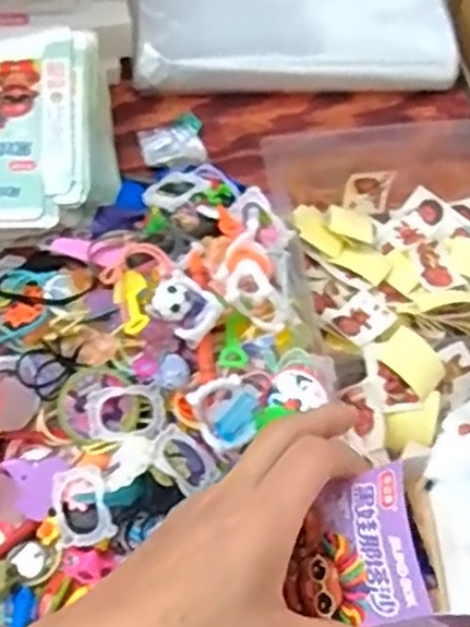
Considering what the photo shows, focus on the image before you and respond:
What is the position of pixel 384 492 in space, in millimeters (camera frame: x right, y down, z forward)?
(62, 75, 317)

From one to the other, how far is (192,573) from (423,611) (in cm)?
9.1

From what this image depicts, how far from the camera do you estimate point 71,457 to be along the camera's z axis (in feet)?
1.435

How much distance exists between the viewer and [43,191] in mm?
490

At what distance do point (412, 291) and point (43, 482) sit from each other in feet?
0.880

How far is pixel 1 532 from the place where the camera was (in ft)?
1.352

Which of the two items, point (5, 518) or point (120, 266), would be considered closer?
point (5, 518)

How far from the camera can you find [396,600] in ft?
0.979

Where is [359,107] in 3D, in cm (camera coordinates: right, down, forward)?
(9.7, -16.1, 61.7)

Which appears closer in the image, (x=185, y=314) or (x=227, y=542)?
(x=227, y=542)

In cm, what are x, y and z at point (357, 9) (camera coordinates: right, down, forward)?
(9.7, -24.2, 63.4)

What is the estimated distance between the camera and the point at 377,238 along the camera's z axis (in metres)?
0.542

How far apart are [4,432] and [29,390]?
27 millimetres

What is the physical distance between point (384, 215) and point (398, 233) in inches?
0.72

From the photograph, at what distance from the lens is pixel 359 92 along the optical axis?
0.627 m

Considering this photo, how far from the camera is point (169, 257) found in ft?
1.513

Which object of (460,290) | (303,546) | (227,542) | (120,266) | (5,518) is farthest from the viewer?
(460,290)

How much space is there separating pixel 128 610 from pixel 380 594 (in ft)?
0.335

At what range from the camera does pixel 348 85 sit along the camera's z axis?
624 mm

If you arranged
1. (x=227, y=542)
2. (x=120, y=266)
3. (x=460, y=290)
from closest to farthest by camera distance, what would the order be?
(x=227, y=542) → (x=120, y=266) → (x=460, y=290)

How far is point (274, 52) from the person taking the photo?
0.615 meters

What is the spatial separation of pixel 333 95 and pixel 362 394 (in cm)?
28.7
